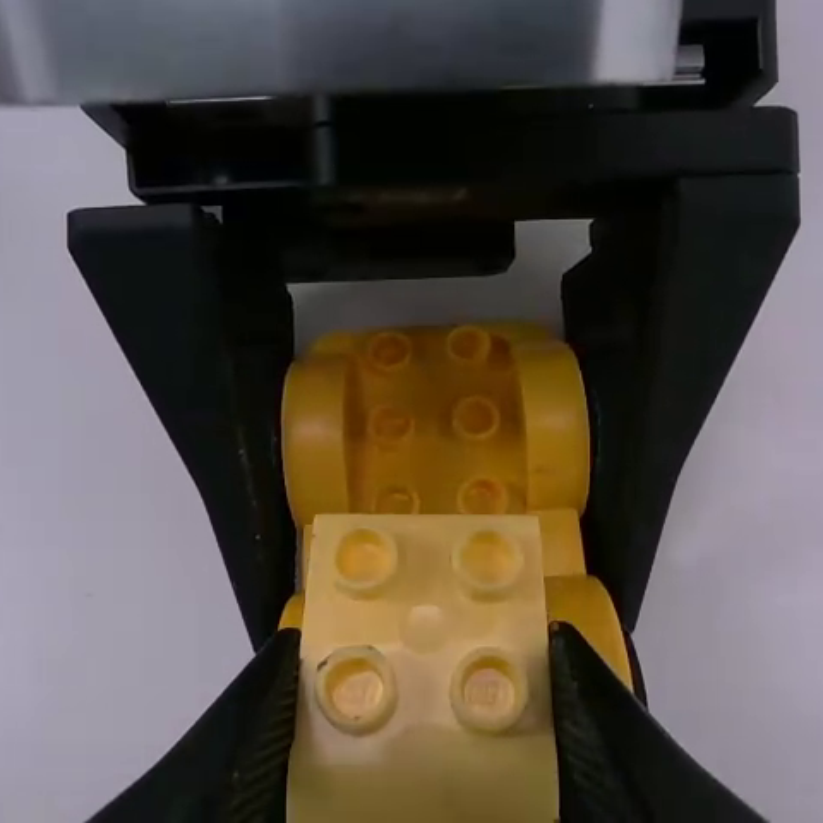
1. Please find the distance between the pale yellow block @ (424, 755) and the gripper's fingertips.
Looks like 1.6 cm.
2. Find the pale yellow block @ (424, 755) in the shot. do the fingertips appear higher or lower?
In the shot, the fingertips appear higher than the pale yellow block @ (424, 755).
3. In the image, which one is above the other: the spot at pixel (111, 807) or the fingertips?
The fingertips appear above the spot at pixel (111, 807) in the image.
